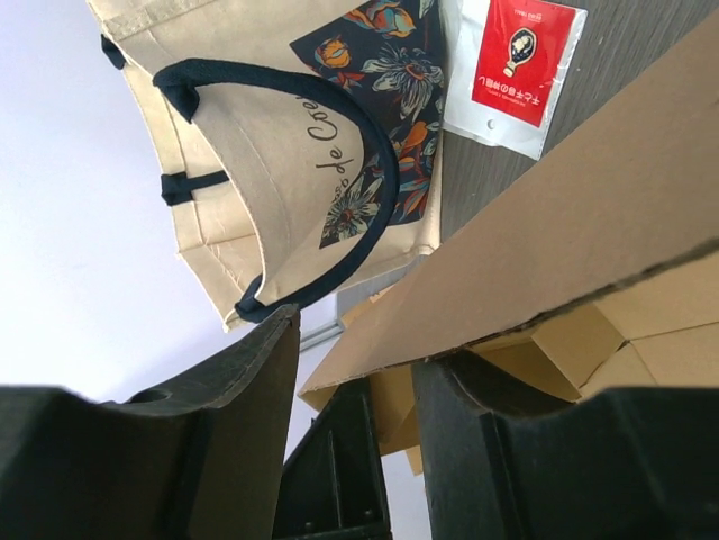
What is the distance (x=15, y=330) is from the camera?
0.596 metres

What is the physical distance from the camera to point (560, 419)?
42 millimetres

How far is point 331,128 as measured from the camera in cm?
29.4

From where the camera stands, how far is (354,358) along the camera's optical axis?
0.183 metres

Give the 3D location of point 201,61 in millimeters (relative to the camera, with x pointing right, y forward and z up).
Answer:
(-91, 249, 119)

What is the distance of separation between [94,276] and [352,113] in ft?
1.637

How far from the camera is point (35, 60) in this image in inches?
16.68

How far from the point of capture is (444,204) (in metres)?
0.468

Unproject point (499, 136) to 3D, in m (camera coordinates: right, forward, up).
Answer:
(0.114, 0.362, 0.110)

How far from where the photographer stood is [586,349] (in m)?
0.323

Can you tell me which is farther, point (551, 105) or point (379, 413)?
point (551, 105)

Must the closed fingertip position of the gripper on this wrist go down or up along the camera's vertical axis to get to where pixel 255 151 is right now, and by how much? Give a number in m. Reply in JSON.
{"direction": "up", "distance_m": 0.089}

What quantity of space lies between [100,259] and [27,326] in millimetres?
141

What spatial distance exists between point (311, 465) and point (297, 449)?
1.1 cm

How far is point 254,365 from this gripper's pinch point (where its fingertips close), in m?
0.057

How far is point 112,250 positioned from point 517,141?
0.531 meters

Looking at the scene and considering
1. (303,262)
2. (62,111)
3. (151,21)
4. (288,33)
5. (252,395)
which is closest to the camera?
(252,395)

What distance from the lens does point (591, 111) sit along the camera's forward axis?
0.956ft

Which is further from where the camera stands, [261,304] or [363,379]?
[261,304]

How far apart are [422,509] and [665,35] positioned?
75.9 cm

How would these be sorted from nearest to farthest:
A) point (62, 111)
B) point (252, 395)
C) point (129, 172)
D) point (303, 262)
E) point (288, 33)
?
1. point (252, 395)
2. point (288, 33)
3. point (303, 262)
4. point (62, 111)
5. point (129, 172)

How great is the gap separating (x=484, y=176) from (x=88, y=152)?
442mm

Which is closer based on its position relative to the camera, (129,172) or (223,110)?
(223,110)

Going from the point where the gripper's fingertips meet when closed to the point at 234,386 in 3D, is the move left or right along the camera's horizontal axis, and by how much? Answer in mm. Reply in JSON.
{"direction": "left", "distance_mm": 22}

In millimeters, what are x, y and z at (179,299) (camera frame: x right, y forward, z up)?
(-298, 717, -49)

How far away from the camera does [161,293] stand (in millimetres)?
689

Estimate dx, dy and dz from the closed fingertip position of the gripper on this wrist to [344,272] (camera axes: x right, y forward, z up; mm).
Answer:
(-10, 192, 15)
